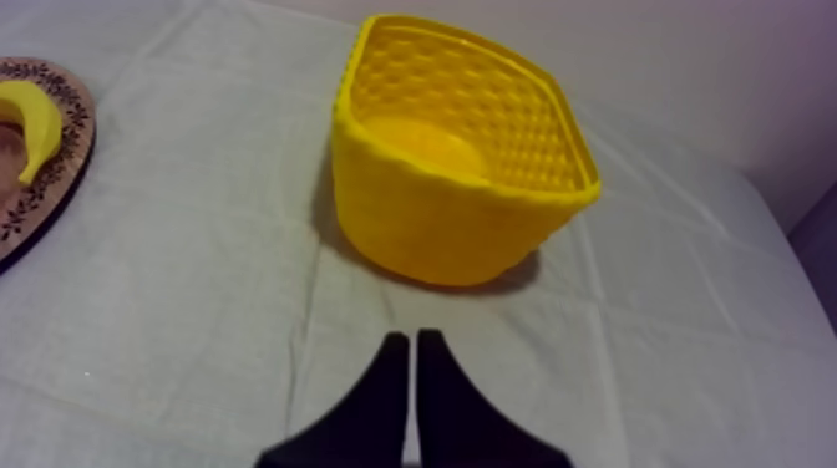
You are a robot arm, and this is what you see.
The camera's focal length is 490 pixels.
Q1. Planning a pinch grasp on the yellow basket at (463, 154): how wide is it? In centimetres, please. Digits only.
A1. 16.0

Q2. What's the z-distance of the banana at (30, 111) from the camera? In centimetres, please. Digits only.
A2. 26.9

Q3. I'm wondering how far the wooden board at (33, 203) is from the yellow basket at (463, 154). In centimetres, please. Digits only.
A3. 37.3

